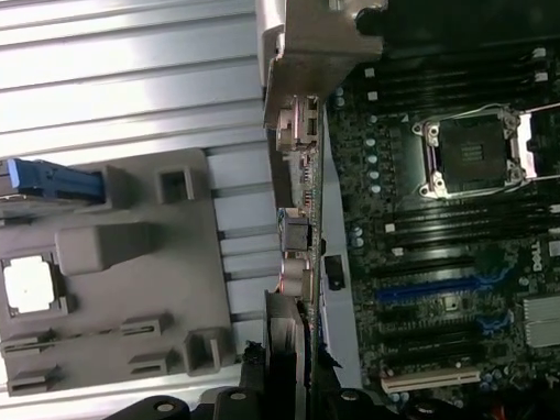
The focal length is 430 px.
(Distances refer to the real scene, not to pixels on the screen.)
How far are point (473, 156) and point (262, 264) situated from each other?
0.703 feet

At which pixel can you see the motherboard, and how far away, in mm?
(465, 236), 392 mm

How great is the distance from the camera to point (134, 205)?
15.72 inches

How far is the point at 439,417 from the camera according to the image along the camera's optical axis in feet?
0.315

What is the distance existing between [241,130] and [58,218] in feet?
0.618

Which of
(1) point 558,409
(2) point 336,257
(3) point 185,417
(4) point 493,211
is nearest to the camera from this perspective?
(3) point 185,417

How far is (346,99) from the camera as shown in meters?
0.390

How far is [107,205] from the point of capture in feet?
1.177

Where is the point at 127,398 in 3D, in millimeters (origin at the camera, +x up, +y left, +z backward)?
(-182, 147, -402)

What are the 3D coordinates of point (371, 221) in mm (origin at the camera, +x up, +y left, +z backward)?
(-11, -82, -392)

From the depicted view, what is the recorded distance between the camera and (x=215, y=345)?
1.192ft

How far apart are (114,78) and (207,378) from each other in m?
0.297

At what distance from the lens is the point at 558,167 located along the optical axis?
39.6cm

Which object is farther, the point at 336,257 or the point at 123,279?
the point at 123,279

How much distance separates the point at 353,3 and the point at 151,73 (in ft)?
1.105

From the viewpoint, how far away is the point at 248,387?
112 millimetres

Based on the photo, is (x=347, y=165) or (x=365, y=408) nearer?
(x=365, y=408)

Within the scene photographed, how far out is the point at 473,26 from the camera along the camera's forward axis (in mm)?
337

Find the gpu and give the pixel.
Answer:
(295,192)
